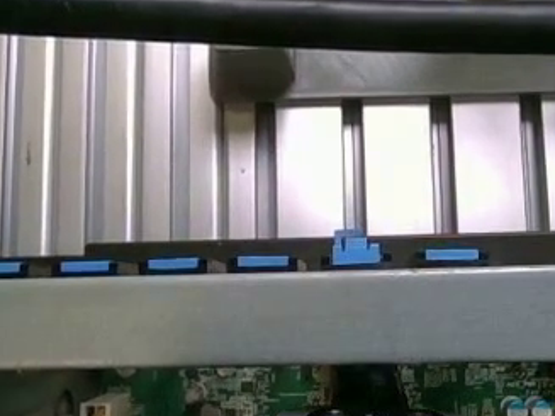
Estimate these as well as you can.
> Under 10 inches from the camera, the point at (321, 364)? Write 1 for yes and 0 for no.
1
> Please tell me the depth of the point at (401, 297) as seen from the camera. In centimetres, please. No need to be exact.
Depth: 12 centimetres.
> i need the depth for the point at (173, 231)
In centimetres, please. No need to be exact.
Around 30 centimetres.
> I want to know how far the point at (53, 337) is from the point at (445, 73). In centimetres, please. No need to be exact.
I get 22 centimetres.
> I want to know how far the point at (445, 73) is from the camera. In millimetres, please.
It's 291 millimetres away.
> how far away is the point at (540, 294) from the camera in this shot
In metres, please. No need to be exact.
The depth is 0.12 metres.
